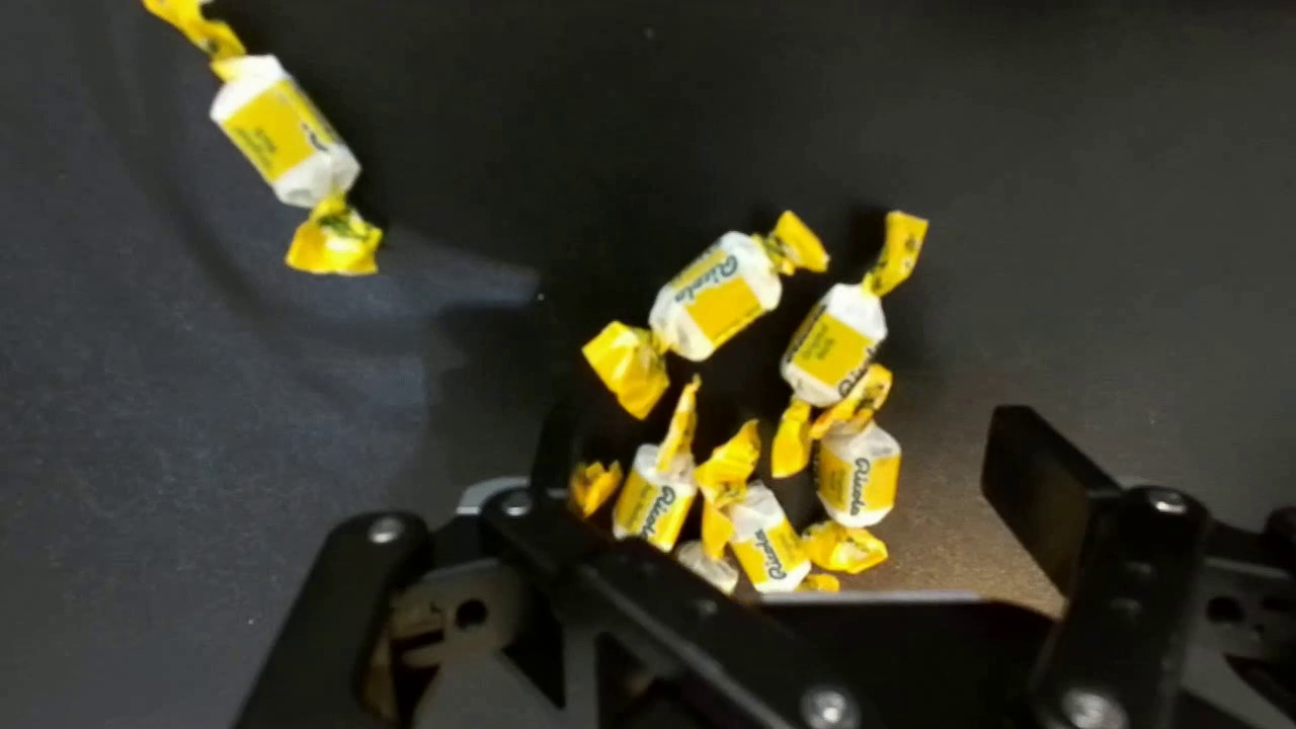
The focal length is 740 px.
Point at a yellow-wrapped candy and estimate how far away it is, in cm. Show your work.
Pixel: (659, 489)
Opposite edges: (638, 450), (692, 472)
Apparent span = √((692 - 638)² + (472 - 450)²) = 58 px
Actual span ≈ 1.3 cm
Depth = focal length · actual span / apparent span = 740 · 1.3 / 58 = 16.6 cm
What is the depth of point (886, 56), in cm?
14.8
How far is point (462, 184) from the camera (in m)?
0.149
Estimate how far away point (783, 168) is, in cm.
15.4
